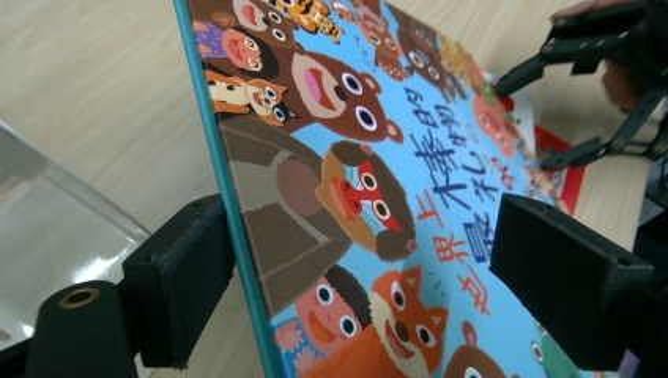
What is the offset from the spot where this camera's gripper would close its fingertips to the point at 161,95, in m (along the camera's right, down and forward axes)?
(-0.142, -0.080, 0.149)

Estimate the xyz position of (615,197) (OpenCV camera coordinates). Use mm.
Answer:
(252, 8, 303)

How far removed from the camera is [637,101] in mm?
257

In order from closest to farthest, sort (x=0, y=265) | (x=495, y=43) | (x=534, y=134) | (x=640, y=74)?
(x=0, y=265)
(x=640, y=74)
(x=534, y=134)
(x=495, y=43)

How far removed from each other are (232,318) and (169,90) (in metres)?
0.179

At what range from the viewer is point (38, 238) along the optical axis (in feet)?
0.678

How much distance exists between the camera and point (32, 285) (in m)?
0.197

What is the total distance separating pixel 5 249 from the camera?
0.201 m

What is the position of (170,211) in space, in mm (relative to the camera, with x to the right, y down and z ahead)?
(-109, 15, 228)

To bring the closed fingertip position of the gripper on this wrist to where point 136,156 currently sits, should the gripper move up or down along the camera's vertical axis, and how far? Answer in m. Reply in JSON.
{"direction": "up", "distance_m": 0.030}

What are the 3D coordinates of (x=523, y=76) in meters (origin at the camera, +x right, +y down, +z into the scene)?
(0.154, -0.092, 0.276)

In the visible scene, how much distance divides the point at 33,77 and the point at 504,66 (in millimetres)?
408

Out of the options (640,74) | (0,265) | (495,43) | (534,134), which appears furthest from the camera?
(495,43)

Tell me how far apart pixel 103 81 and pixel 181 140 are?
80 millimetres

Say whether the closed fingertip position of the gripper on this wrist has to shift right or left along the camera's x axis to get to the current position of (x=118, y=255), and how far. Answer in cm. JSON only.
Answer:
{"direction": "left", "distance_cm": 14.3}

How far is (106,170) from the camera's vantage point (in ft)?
0.759

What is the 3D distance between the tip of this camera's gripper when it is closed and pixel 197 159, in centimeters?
17.4

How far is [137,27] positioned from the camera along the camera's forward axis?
0.283 meters

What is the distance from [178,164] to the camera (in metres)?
0.243

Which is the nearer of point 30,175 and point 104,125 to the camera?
point 30,175

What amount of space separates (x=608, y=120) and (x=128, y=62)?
0.446 m

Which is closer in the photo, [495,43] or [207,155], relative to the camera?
[207,155]

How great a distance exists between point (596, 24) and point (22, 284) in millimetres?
417

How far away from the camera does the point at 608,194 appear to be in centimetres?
30.4

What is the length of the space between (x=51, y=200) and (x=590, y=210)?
0.409m

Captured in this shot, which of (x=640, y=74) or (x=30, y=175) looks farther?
(x=640, y=74)

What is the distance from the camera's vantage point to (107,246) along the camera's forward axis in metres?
0.211
